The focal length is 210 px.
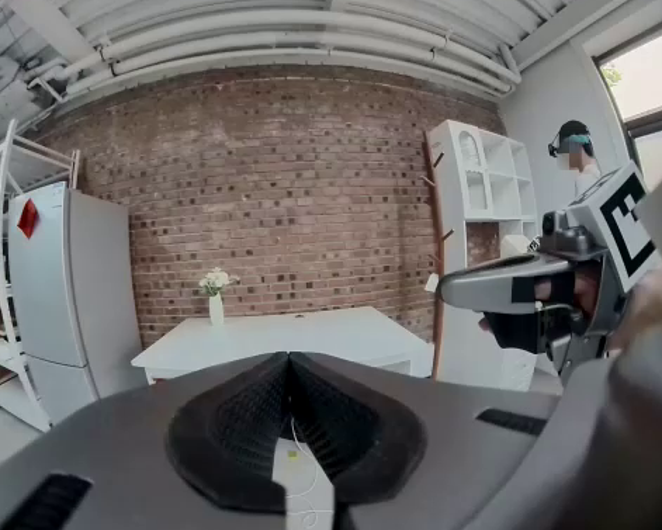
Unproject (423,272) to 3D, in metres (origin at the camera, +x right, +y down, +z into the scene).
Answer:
(0.700, 0.057, 1.584)

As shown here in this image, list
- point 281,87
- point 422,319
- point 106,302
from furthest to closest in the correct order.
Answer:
point 422,319 → point 281,87 → point 106,302

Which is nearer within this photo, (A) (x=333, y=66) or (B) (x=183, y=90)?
(B) (x=183, y=90)

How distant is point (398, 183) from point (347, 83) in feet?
2.895

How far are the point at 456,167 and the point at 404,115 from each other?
632mm

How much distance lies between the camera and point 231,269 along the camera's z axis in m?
1.230

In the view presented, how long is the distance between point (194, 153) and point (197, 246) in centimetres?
63.5

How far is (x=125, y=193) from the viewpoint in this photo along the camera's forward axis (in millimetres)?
989

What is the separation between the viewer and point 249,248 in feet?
4.101

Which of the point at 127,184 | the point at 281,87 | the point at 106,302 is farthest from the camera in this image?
the point at 281,87

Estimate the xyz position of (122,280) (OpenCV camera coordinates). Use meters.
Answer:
(-1.236, 0.118, 0.907)

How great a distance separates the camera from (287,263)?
1.319m

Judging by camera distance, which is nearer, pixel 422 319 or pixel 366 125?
pixel 366 125

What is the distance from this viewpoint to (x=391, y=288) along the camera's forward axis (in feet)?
4.983

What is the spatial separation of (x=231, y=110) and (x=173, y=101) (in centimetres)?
47.6

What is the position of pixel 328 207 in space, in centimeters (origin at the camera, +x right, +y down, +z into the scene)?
(-1.3, -37.7, 136.1)

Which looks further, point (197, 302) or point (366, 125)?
point (366, 125)

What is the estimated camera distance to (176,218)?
43.68 inches

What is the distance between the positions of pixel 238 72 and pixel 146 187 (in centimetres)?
110.2

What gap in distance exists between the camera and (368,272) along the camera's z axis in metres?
1.465

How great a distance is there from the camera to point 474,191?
1361 millimetres

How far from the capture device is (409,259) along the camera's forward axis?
1.544 m

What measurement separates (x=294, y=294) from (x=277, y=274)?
0.553 feet
